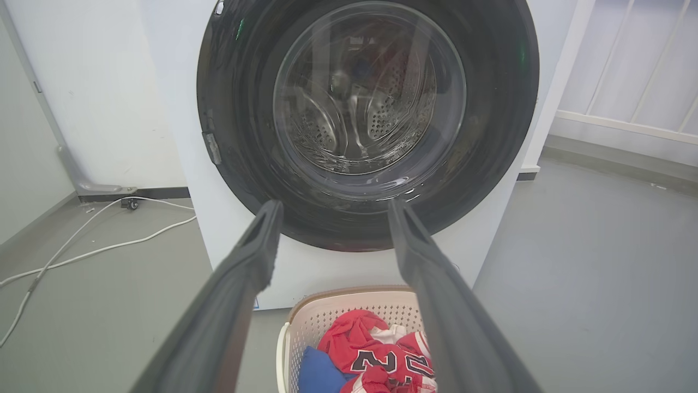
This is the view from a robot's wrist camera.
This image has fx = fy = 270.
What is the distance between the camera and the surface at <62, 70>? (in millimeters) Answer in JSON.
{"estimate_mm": 806}
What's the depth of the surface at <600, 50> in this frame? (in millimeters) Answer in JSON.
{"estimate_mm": 1361}
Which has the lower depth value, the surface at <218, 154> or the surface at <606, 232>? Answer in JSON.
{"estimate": "surface at <218, 154>"}
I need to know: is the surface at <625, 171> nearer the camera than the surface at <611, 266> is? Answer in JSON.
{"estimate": false}
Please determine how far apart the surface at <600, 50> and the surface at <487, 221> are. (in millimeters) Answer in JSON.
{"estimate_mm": 1562}
